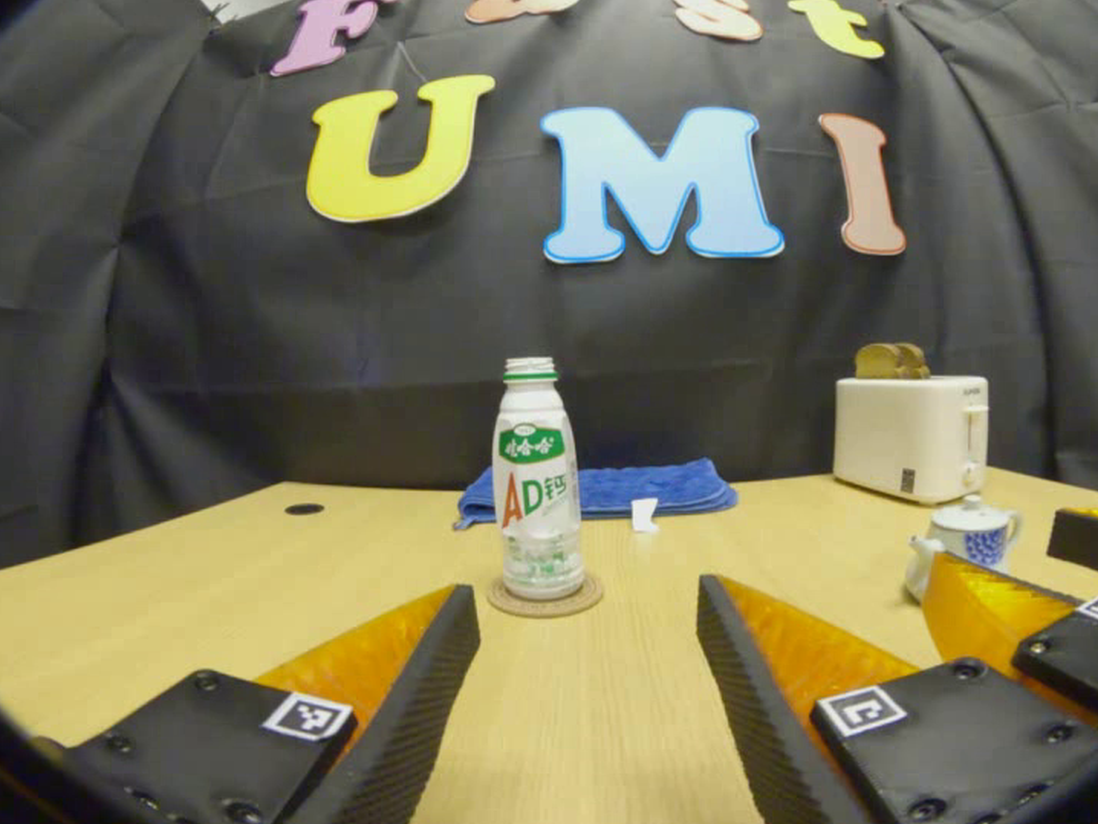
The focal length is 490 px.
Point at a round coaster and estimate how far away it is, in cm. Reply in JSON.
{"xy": [561, 606], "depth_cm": 35.4}
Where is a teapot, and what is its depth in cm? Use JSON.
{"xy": [964, 538], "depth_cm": 23.3}
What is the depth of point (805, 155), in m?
0.70
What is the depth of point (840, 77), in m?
0.70
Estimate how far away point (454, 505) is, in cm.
65.1
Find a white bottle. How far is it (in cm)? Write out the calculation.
Pixel: (537, 480)
Edges: (494, 481), (577, 475)
Size in the image = sqrt((577 - 494)^2 + (481 - 475)^2) = 83 px
Actual size: about 6.3 cm
Distance = focal length * actual size / size in the image = 490 * 6.3 / 83 = 37.2 cm
